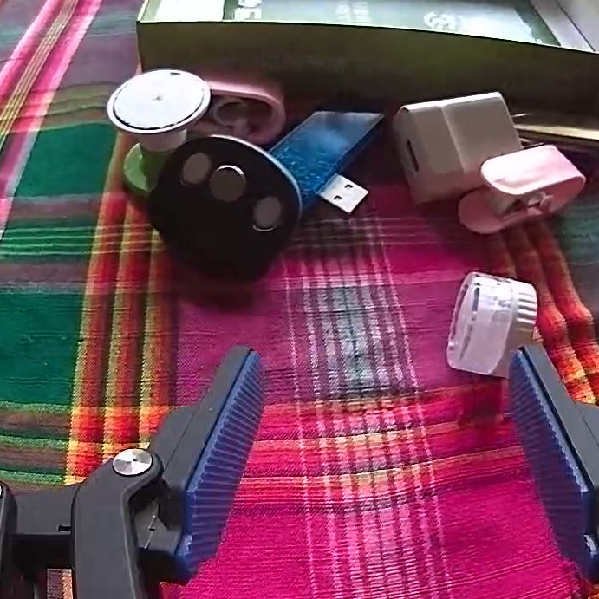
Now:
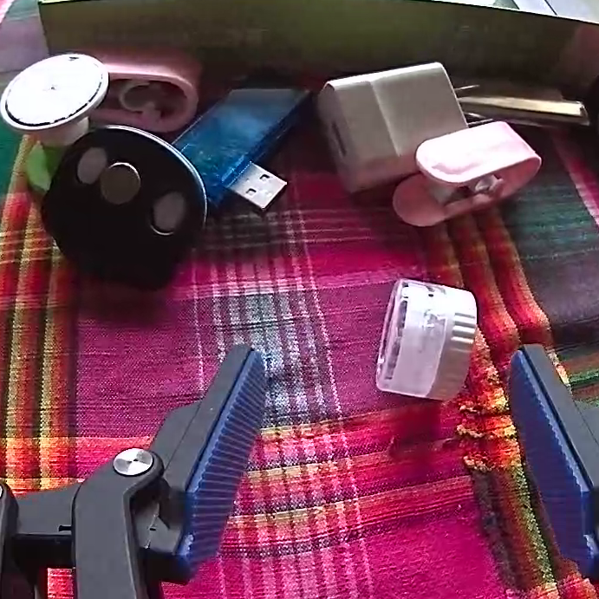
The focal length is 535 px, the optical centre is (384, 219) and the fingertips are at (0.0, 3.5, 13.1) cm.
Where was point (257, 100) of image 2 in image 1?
[340, 120]
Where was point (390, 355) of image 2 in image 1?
[463, 337]
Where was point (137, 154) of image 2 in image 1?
[240, 160]
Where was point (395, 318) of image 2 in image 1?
[467, 304]
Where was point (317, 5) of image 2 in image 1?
[384, 38]
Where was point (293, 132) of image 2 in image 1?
[371, 148]
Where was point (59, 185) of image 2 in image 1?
[165, 185]
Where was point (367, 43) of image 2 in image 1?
[432, 73]
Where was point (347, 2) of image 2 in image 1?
[409, 36]
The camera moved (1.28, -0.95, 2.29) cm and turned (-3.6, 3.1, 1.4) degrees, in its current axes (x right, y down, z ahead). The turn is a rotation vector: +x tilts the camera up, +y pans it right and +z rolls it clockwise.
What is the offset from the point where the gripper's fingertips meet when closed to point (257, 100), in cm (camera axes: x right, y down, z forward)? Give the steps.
Match in image 1: (340, 120)
Lens distortion: too large to triangulate
Depth by eye ~ 16.5 cm
Right of the camera ~ -4.1 cm
Down from the camera ~ -3.8 cm
From the fingertips = (right, down, depth) - fingertips = (-4.1, -3.8, 16.5) - (0.0, 3.5, 13.1) = (-4.1, -7.3, 3.4) cm
Between the fingers? no
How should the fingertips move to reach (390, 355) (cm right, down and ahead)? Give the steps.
Match in image 1: (463, 337)
Lens distortion: small
Corrected for the turn = (463, 337) rotated by (3.6, -3.1, -1.4) degrees = (435, 300)
Parallax in y = 300 - 355 = -55 px
Pixels from centre = 300 - 219 = 81 px
Depth = (focal length * move down - pixels from centre * move ahead) / parallax = (535 * (-0.95) - 81 * 2.29) / (-55) = (-508.25 - 185.49) / (-55) = -693.74 / (-55) = 12.6 cm
Right of the camera = (x - centre x) * depth / focal length = (390 - 384) * 12.6 / 535 = 0.1 cm
Down from the camera = (y - centre y) * depth / focal length = (355 - 219) * 12.6 / 535 = 3.2 cm
From the fingertips = (right, down, depth) - fingertips = (0.1, 3.2, 12.6) - (0.0, 3.5, 13.1) = (0.1, -0.3, -0.5) cm
Between the fingers? yes
